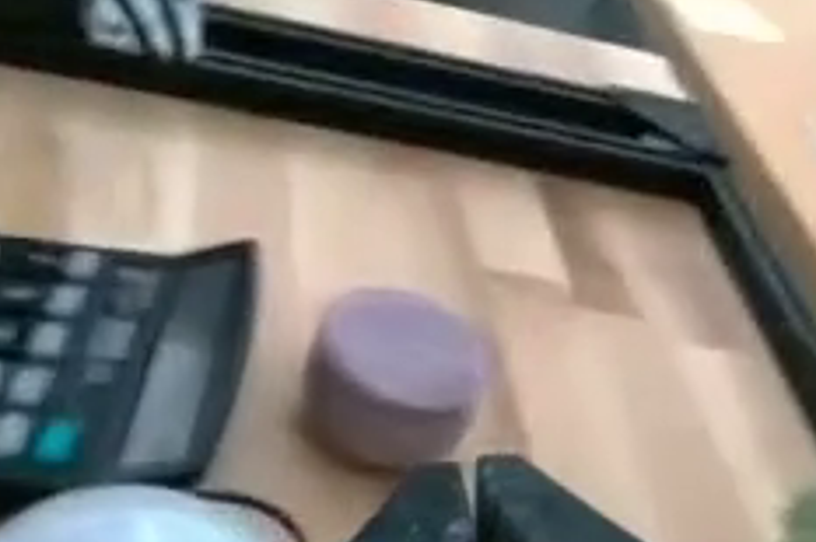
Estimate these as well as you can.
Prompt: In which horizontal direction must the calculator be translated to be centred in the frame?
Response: Right.

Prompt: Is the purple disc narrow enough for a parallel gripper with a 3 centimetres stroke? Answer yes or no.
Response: No.

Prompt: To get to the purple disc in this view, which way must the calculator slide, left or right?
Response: Right.

